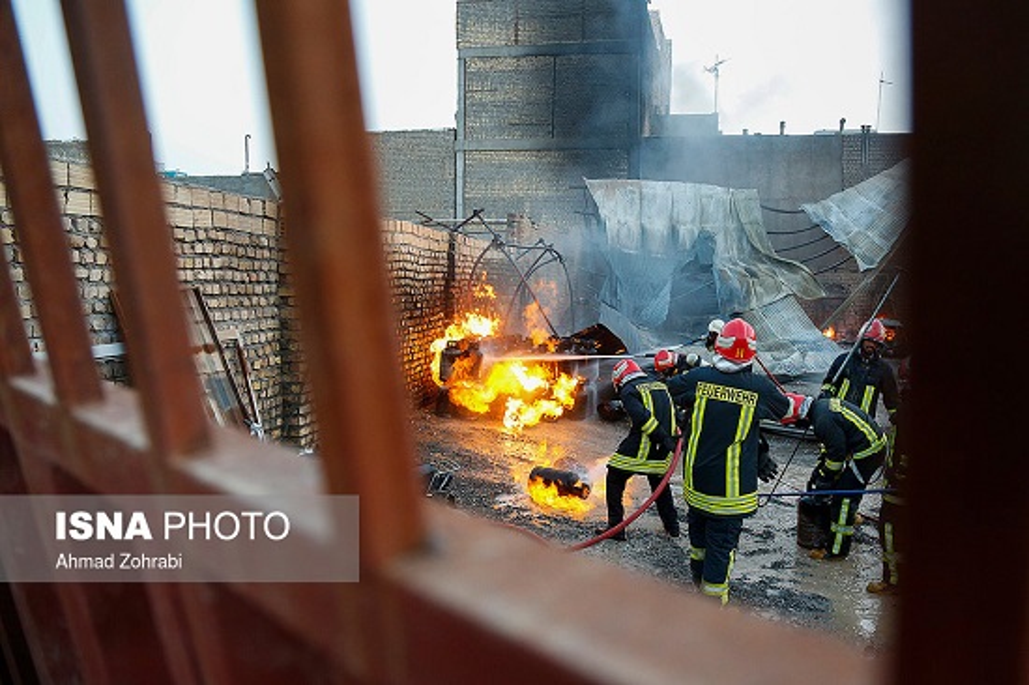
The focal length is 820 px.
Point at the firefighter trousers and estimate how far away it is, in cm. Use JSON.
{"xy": [713, 551], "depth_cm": 489.7}
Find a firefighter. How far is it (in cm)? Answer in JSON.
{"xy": [724, 450], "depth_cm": 486.6}
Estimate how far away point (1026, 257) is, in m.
1.478
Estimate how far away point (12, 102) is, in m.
2.278
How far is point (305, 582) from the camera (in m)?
1.845
